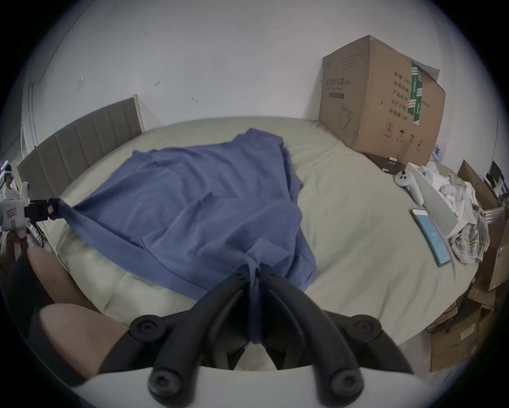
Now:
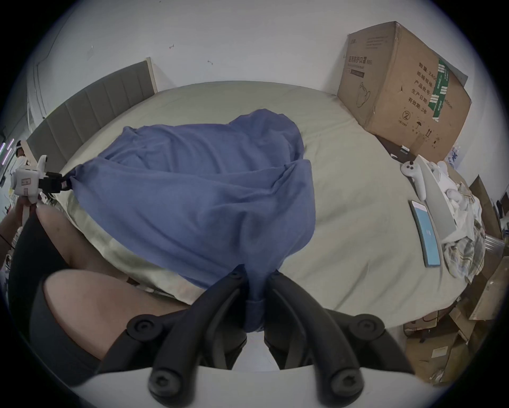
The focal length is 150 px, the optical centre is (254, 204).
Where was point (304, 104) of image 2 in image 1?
[291, 134]
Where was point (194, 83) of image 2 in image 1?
[180, 121]
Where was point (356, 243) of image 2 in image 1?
[375, 266]
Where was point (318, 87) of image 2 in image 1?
[299, 115]
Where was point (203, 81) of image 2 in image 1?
[189, 119]
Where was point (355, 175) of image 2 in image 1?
[357, 198]
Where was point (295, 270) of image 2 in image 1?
[325, 309]
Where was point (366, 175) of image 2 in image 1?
[367, 195]
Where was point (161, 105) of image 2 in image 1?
[150, 144]
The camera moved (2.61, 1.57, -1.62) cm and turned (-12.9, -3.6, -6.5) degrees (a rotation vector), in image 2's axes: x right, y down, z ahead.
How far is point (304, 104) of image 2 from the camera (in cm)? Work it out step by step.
Match in image 1: (291, 134)
Lens distortion: too large to triangulate
Depth by eye ≈ 50.3 cm
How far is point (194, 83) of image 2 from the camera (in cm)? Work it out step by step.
Match in image 1: (180, 121)
Lens distortion: too large to triangulate
Depth by eye ≈ 88.6 cm
